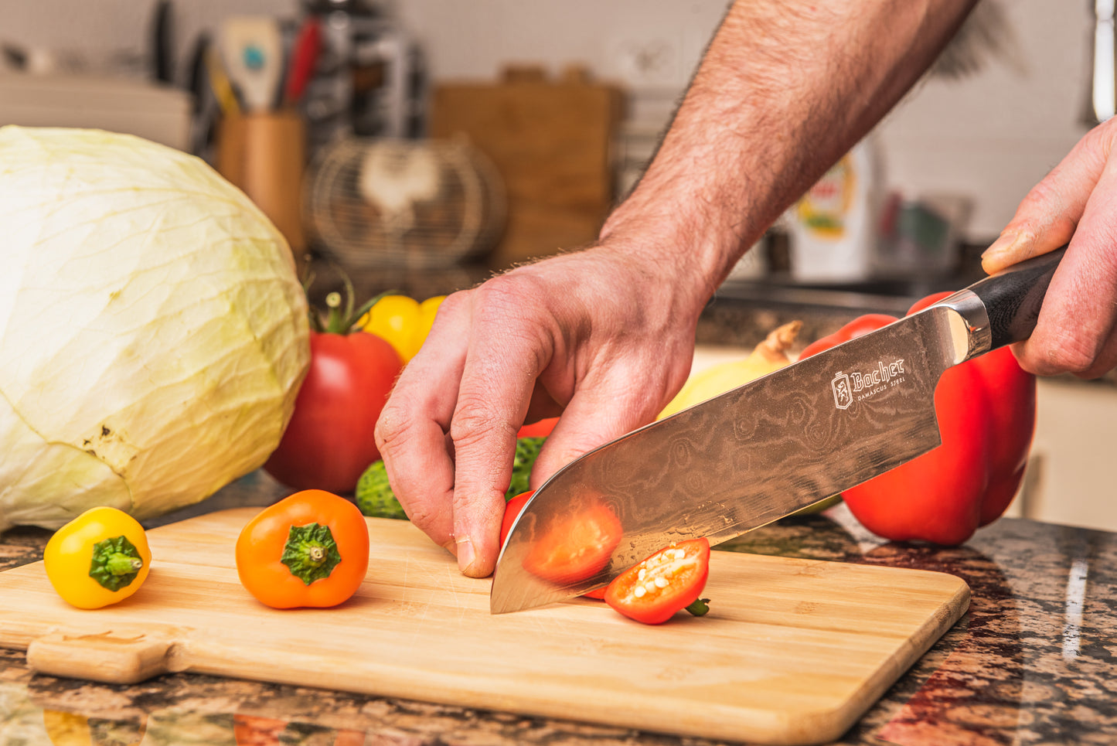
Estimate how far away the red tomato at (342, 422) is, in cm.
74.4
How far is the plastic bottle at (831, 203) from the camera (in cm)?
153.2
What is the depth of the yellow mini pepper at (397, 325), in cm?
81.1
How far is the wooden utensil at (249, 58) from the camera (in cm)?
167.9
